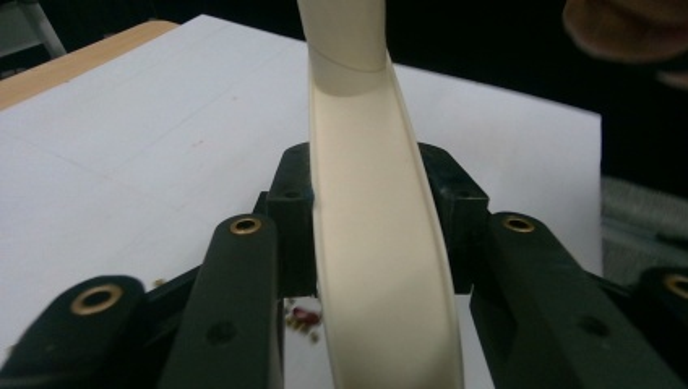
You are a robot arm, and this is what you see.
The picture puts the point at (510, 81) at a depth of 57 centimetres.
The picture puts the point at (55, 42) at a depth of 140 centimetres.
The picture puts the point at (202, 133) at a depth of 31 centimetres.
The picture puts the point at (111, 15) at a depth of 130 centimetres.
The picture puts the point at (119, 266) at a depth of 22 centimetres.
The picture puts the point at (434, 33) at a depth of 58 centimetres.
